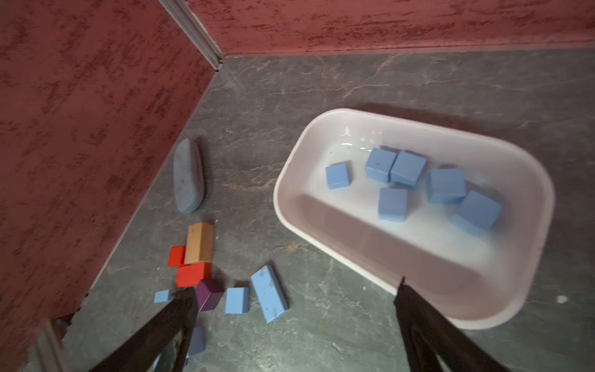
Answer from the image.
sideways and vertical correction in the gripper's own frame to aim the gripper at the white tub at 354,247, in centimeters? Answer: 7.6 cm right, then 10.2 cm down
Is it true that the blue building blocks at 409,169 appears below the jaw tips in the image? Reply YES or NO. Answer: NO
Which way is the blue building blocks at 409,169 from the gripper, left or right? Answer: Right
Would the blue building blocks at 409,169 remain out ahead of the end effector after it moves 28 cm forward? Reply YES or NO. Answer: NO
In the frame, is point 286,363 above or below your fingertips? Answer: Below
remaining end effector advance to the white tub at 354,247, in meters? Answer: 0.143 m
